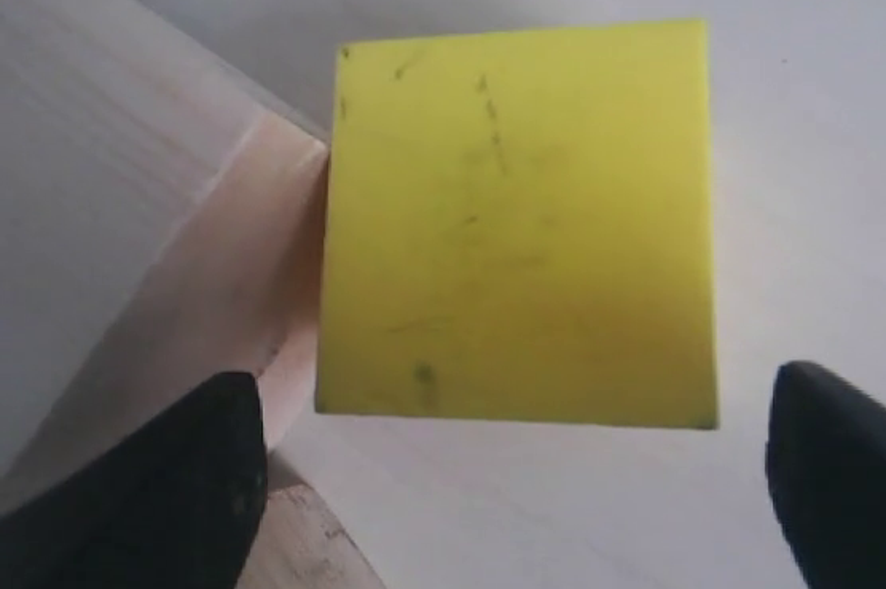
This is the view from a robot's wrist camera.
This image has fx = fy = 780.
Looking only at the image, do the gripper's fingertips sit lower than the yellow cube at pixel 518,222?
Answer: Yes.
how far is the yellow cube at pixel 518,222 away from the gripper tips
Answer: roughly 3.2 cm
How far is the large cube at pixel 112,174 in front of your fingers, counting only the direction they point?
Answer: Roughly 0.9 cm.
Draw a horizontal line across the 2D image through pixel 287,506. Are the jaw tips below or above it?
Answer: In the 2D image, the jaw tips are above pixel 287,506.
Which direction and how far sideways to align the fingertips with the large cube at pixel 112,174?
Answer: 5.8 cm to the left, roughly.
